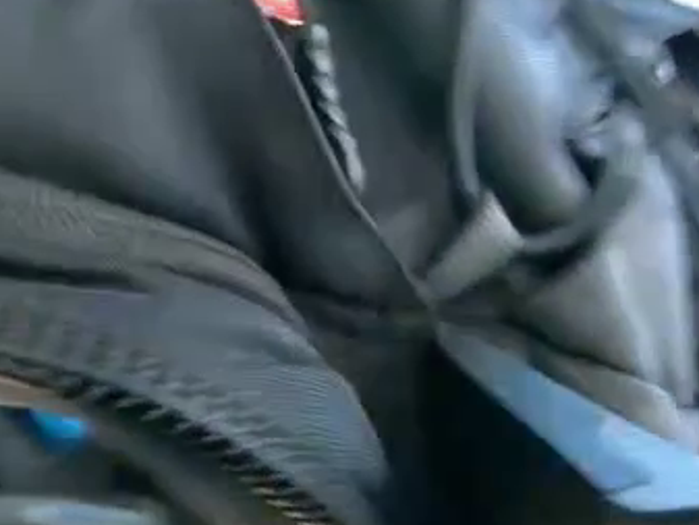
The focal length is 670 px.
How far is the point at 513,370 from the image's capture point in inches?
3.52

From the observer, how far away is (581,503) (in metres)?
0.07

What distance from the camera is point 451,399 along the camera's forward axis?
0.316ft

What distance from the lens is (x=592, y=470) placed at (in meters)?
0.07

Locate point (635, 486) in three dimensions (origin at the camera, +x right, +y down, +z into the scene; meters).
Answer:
(0.025, 0.020, 0.062)

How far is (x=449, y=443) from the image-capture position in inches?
3.84

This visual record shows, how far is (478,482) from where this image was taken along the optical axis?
0.290ft

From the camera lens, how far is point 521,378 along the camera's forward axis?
0.283 feet

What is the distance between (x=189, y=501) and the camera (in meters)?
0.07

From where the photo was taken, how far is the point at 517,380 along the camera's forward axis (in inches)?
3.40
